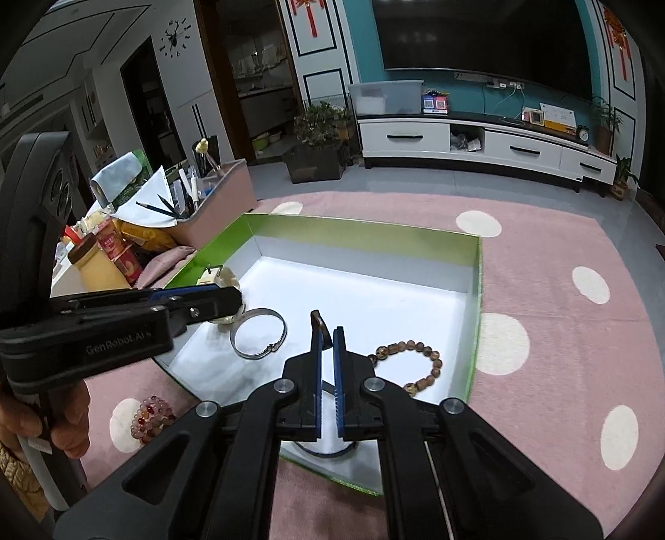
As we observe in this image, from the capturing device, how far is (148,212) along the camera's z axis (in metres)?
0.353

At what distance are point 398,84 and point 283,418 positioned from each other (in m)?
1.714

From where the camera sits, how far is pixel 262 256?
35.2cm

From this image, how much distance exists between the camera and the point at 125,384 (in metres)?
0.217

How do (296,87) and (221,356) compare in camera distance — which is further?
(296,87)

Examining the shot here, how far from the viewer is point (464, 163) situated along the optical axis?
143.7 centimetres

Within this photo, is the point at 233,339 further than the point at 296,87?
No

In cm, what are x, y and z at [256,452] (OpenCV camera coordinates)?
(-1.8, 4.6, 5.1)

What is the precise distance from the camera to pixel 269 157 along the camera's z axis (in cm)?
258.2

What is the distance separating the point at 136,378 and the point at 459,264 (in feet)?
1.254

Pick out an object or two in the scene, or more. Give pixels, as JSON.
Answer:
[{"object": "thin dark strap", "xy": [318, 319]}, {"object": "plain silver bangle", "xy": [259, 332]}, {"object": "brown bead bracelet", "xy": [410, 366]}]

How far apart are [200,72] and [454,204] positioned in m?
2.756

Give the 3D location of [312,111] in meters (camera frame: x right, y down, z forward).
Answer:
(-0.119, -1.167, 1.622)

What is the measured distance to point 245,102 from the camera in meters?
2.426

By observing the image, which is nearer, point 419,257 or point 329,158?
point 419,257

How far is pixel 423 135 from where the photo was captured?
1398 mm

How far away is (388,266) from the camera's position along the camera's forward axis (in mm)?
261

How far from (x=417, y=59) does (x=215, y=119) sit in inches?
78.29
